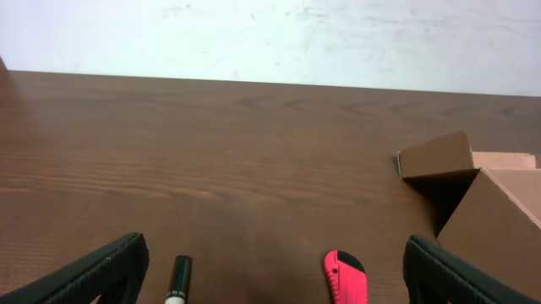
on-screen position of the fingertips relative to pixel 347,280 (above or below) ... above
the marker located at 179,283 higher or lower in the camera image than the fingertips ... lower
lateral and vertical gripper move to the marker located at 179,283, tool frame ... left 7.7 centimetres; down 12.7 centimetres
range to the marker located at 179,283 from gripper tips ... 17.1 centimetres
